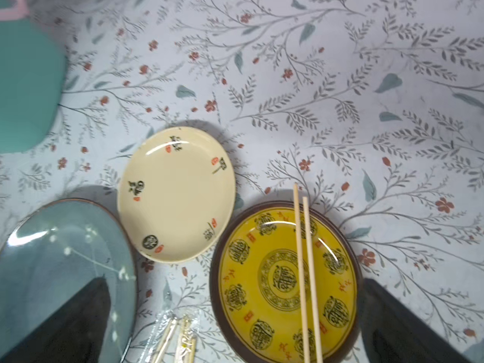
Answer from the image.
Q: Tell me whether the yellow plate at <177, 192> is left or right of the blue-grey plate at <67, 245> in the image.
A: right
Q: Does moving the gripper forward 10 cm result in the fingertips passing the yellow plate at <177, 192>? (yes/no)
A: No
